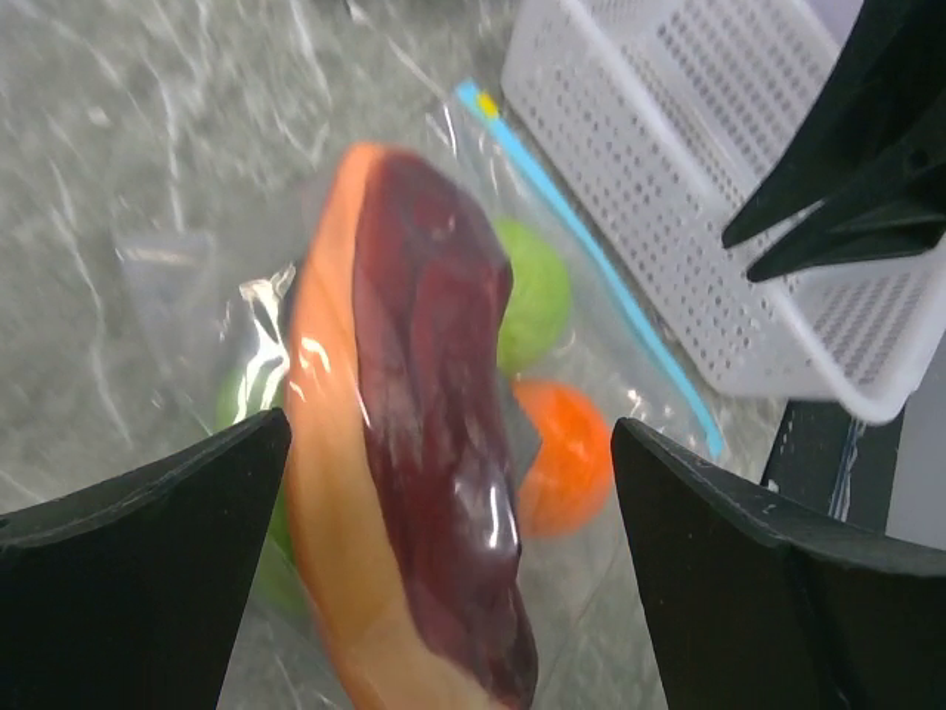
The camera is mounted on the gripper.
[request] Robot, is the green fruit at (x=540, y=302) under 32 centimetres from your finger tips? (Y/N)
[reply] Y
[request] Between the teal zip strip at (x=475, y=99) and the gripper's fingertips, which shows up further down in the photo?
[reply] the gripper's fingertips
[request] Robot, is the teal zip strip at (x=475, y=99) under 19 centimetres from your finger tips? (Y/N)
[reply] N
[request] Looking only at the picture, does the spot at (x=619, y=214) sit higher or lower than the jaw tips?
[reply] higher
